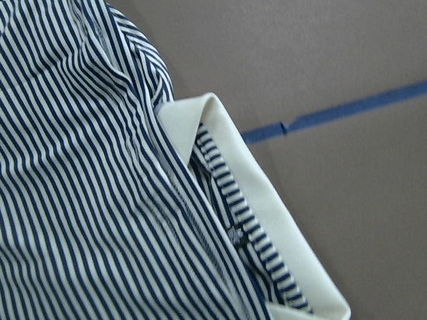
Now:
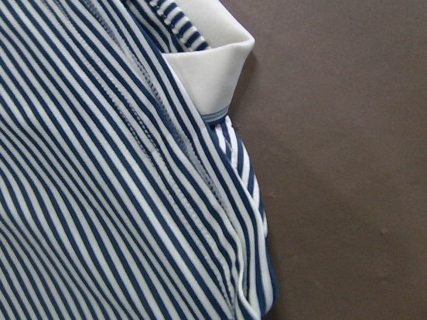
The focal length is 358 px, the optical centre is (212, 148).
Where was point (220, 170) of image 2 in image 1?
out of view
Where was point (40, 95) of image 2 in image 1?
out of view
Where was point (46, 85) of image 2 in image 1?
out of view
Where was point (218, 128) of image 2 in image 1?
out of view
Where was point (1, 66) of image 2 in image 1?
out of view
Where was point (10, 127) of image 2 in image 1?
out of view
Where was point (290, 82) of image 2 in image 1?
out of view
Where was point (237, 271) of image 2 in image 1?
out of view
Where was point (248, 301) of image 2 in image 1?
out of view
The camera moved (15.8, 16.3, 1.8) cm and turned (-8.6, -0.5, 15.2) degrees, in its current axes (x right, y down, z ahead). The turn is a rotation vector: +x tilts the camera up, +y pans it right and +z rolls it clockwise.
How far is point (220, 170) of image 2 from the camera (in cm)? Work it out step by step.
In image 1: out of view, so can't triangulate
Depth by eye ≈ 18.1 cm
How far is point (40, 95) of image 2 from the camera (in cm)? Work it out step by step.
In image 1: out of view, so can't triangulate
Depth by eye ≈ 20.4 cm
